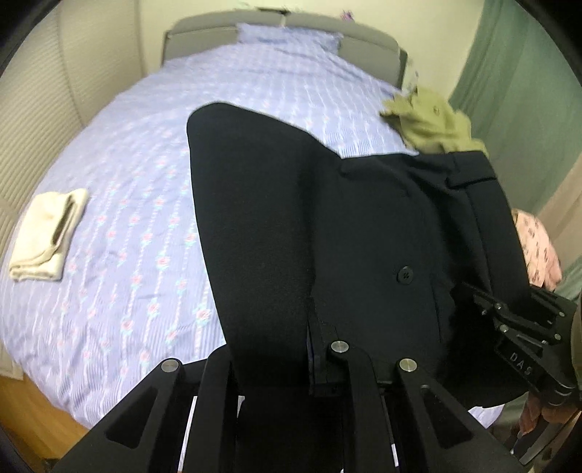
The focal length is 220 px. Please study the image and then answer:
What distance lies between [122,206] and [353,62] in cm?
158.6

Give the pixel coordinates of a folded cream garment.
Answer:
[47,237]

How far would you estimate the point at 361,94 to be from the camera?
0.892 meters

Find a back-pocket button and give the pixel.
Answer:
[406,273]

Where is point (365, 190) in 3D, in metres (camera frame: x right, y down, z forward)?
(0.073, -0.054, 0.196)

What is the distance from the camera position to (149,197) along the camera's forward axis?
16.33 inches

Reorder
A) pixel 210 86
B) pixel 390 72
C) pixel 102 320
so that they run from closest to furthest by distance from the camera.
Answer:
pixel 102 320 < pixel 210 86 < pixel 390 72

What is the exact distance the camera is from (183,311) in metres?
0.320

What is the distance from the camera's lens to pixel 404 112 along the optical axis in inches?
23.93

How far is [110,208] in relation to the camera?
0.397 metres

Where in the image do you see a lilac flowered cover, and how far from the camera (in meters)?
[145,163], 0.460 meters

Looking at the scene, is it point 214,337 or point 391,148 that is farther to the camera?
point 391,148

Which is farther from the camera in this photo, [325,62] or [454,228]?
[325,62]

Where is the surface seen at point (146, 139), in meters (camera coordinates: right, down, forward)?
(-0.418, -0.319, 0.509)

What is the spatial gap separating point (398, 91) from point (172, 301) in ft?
5.157

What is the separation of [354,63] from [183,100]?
1194 mm

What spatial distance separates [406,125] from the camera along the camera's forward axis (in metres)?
0.652

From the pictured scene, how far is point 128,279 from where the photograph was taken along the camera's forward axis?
1.086 feet

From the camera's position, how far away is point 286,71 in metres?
0.895

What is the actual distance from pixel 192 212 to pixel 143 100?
764mm

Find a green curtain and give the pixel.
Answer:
(524,73)
